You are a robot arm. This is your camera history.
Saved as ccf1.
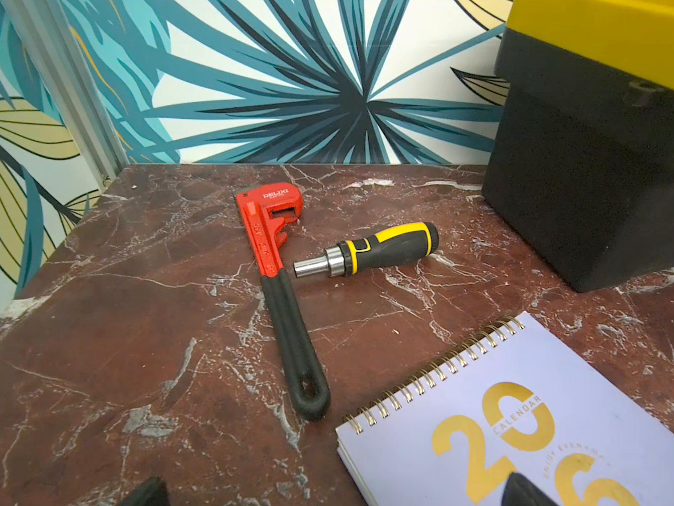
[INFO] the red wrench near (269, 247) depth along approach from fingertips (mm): 195
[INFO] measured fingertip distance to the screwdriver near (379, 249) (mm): 188
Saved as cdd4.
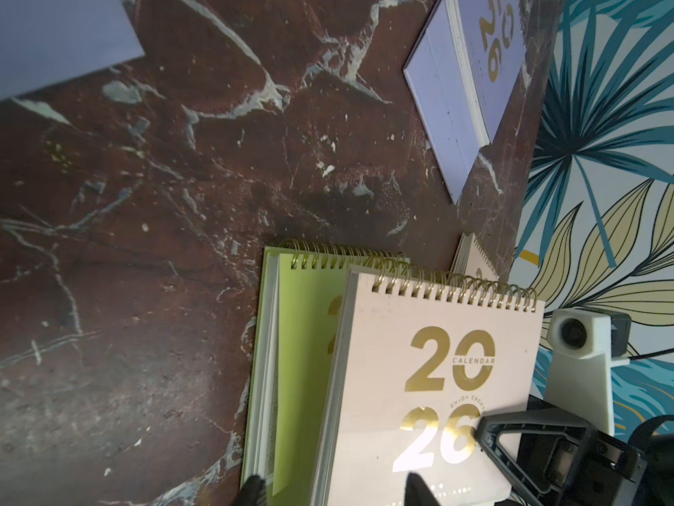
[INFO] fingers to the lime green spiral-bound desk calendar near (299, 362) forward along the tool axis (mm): 102
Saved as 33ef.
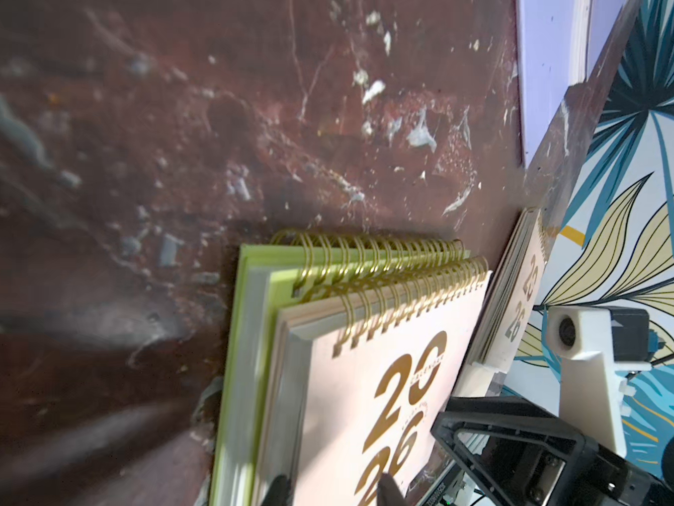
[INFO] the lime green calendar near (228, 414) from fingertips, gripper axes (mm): left 32 / up 12 / forward 14
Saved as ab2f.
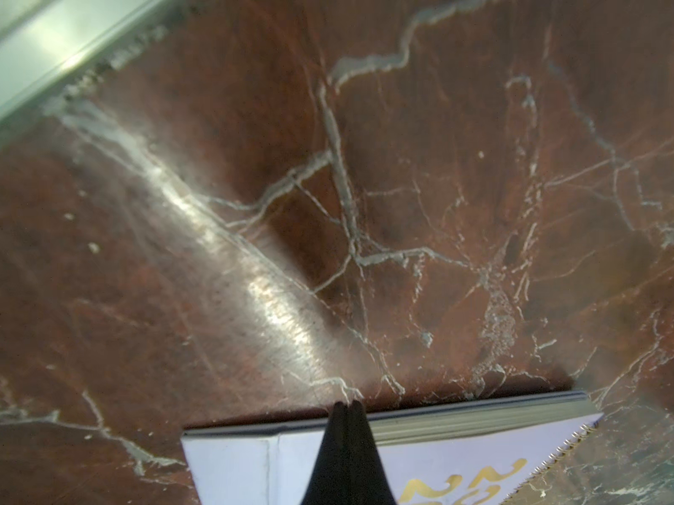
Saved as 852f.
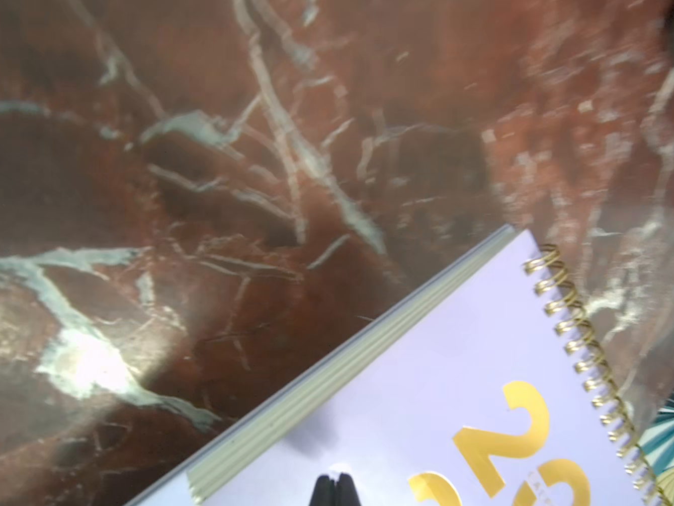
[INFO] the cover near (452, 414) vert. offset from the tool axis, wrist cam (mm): up 8
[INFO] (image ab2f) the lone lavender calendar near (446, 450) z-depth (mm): 137
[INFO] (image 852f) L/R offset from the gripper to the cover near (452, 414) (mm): right 38
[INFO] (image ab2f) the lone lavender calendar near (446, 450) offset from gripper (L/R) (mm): right 48
